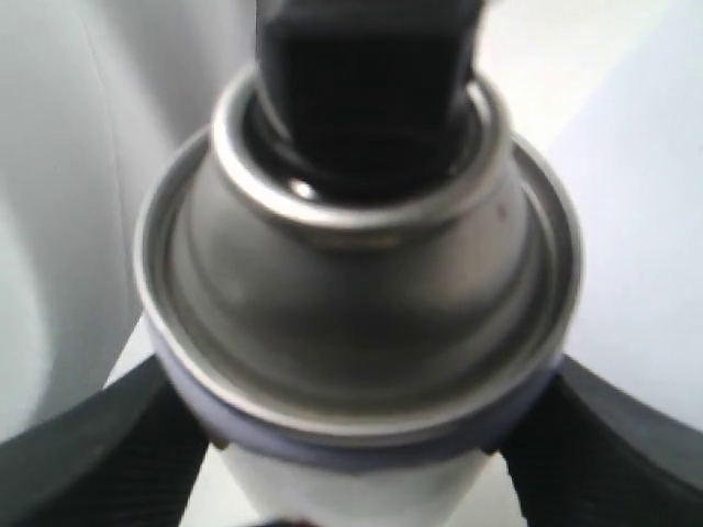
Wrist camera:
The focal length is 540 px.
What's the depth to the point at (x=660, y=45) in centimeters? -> From the viewpoint of this photo, the point at (x=660, y=45) is 18.4 centimeters away.
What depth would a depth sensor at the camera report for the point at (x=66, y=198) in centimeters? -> The point at (x=66, y=198) lies at roughly 75.3 centimeters from the camera.
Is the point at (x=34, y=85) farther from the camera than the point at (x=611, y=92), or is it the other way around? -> Of the pair the point at (x=34, y=85) and the point at (x=611, y=92), the one farther out is the point at (x=34, y=85).
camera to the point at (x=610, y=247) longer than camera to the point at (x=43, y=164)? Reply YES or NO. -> NO
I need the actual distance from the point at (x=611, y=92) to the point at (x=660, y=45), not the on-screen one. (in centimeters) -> Measured point to point, the point at (x=611, y=92) and the point at (x=660, y=45) are 2.1 centimeters apart.
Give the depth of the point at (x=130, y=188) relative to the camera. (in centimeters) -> The camera's distance to the point at (x=130, y=188) comes out to 78.4 centimeters.
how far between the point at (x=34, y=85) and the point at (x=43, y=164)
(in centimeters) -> Going straight from the point at (x=34, y=85) to the point at (x=43, y=164) covers 11.3 centimeters.
